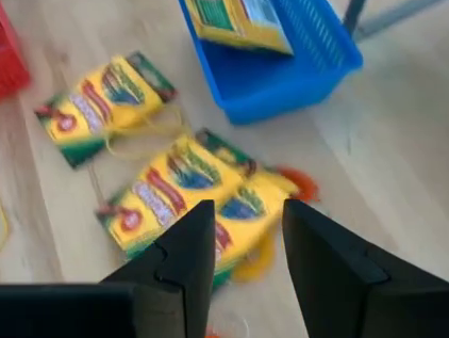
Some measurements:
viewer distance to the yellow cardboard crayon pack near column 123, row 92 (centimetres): 31.4
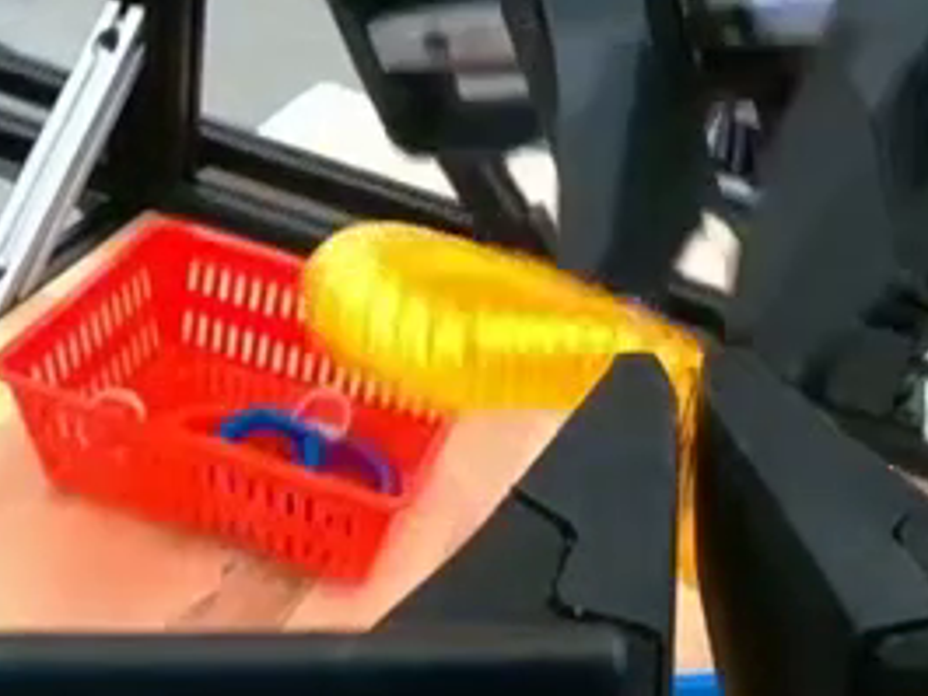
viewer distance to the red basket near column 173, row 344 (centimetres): 48.3
